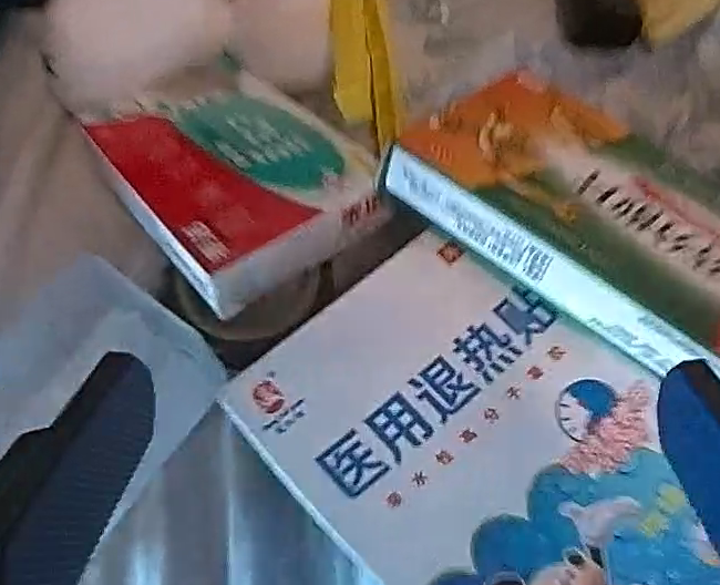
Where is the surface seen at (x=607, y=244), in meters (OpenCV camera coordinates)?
(0.067, -0.012, 0.177)

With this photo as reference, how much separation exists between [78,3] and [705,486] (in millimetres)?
246

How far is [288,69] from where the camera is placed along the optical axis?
248 mm

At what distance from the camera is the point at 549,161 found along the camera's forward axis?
19.7 cm

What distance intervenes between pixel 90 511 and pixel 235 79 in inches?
7.61

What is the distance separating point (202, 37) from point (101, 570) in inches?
7.57

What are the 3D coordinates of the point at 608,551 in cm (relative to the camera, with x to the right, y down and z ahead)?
(6.3, 7.0, 16.0)

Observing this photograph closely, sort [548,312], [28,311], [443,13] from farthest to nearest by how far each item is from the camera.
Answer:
[443,13] > [28,311] > [548,312]

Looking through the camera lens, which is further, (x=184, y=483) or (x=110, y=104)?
(x=110, y=104)

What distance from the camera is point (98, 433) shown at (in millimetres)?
96

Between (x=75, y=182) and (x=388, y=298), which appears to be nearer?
(x=388, y=298)

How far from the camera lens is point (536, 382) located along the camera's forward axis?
18.2cm

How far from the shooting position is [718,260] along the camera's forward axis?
18.1cm

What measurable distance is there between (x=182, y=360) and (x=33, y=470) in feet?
0.435

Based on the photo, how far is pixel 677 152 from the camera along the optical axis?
0.258m

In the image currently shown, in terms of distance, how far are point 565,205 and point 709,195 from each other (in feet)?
0.199

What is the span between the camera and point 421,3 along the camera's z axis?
0.298 metres

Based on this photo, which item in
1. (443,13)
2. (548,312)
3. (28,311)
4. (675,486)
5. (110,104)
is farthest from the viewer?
(443,13)

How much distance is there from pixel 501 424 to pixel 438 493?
0.99 inches

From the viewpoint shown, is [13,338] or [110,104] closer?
[13,338]

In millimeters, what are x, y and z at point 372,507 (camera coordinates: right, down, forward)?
(3, 56, 170)

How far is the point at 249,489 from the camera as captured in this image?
0.656 feet

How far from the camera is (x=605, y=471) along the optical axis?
0.170 meters
